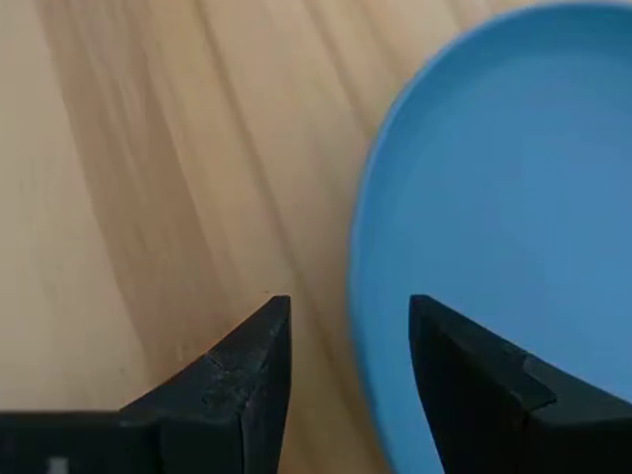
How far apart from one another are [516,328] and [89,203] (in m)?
0.130

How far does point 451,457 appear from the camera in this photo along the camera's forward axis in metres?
0.083

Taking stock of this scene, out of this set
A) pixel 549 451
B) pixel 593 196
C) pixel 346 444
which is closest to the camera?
pixel 549 451

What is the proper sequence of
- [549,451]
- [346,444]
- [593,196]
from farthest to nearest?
[593,196]
[346,444]
[549,451]

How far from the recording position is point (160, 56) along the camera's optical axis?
150 mm

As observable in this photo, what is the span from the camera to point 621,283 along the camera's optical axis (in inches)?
5.88

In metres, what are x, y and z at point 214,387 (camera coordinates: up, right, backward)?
(-0.020, -0.014, -0.063)

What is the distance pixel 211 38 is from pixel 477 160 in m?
0.096

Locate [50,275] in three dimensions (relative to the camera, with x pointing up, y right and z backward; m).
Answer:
(-0.010, -0.073, -0.126)

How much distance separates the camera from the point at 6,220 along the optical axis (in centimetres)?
12.7

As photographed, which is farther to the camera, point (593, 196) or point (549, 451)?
point (593, 196)

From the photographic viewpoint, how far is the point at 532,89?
0.497ft

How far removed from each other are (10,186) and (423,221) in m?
0.118

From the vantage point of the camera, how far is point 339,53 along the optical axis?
165mm

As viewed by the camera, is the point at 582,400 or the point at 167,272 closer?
the point at 582,400

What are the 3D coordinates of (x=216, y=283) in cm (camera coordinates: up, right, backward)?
(-1.3, -2.9, -13.5)

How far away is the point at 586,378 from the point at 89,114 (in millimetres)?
170

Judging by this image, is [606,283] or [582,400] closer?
[582,400]

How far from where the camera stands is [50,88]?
14.0 centimetres

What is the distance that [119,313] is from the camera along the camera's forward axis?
127 mm

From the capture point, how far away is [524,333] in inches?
5.45

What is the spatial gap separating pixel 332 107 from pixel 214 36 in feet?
0.152
